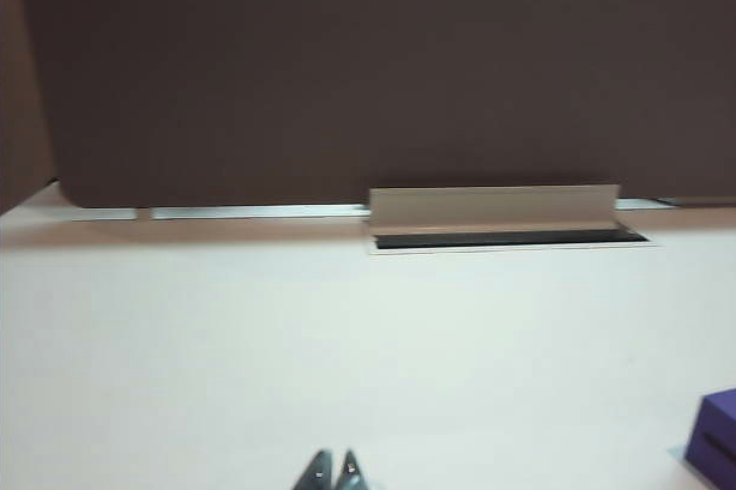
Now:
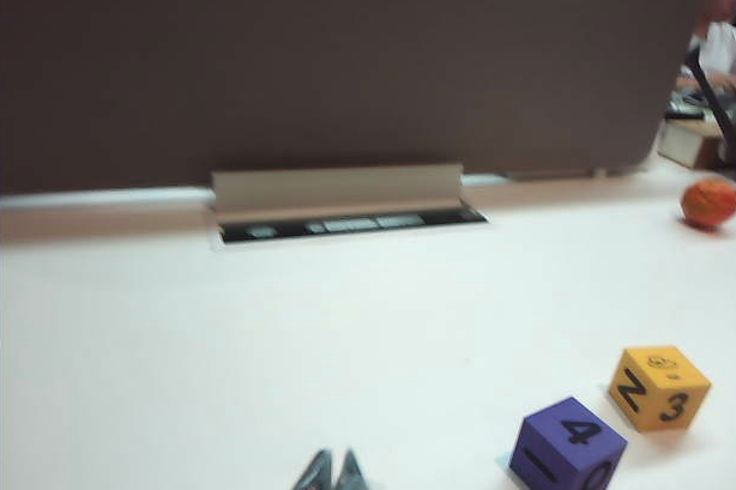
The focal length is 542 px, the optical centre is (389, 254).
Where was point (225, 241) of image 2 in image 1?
[380, 249]
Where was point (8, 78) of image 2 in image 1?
[213, 104]
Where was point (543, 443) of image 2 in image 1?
[729, 423]
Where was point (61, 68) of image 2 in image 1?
[254, 96]
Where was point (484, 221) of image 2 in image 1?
[645, 240]
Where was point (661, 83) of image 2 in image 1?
out of view
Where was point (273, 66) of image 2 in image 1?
[431, 90]
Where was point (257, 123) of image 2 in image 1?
[412, 144]
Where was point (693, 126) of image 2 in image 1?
out of view
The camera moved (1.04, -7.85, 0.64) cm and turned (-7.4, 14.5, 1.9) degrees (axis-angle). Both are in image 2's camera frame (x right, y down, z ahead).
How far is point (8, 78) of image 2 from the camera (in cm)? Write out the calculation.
Same point in image 1: (213, 104)
Lens distortion: small
Without the rotation = (213, 104) rotated by (7.4, -14.5, -1.9) degrees = (22, 9)
Disparity in y = 9 - 78 = -69 px
Pixels from centre = 9 - 254 = -245 px
Depth = (focal length × move down - pixels from centre × move ahead) / disparity = (542 × (-7.85) - (-245) × 0.64) / (-69) = (-4254.7 - (-156.8)) / (-69) = -4097.9 / (-69) = 59.4 cm
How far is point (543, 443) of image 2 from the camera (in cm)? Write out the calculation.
Same point in image 1: (729, 423)
Lens distortion: small
Without the rotation = (729, 423) rotated by (7.4, -14.5, -1.9) degrees = (558, 327)
Disparity in y = 327 - 443 = -116 px
Pixels from centre = 327 - 254 = 73 px
Depth = (focal length × move down - pixels from centre × move ahead) / disparity = (542 × (-7.85) - 73 × 0.64) / (-116) = (-4254.7 - 46.72) / (-116) = -4301.42 / (-116) = 37.1 cm
